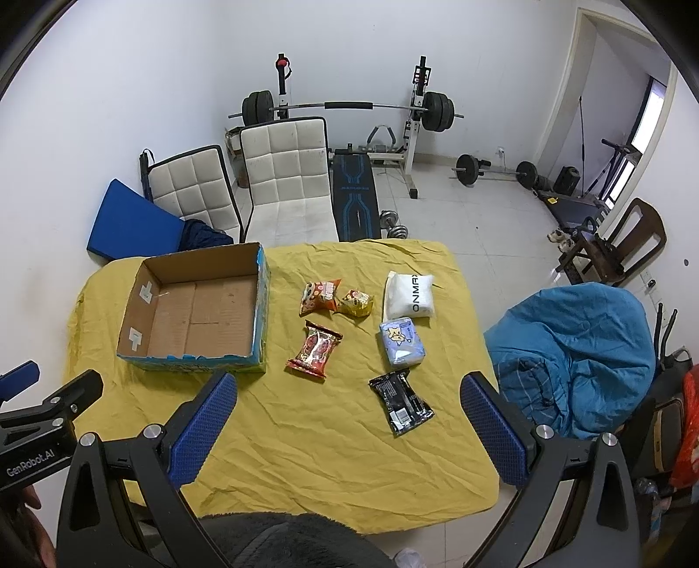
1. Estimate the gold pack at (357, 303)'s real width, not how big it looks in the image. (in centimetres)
~7.2 cm
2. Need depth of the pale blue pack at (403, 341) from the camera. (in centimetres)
~51.9 cm
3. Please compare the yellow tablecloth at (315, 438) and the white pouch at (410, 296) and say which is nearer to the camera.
the yellow tablecloth
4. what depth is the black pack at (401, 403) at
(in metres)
~0.472 m
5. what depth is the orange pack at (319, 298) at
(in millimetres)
~571 mm
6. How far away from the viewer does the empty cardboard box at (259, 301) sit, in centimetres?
~48.7 cm
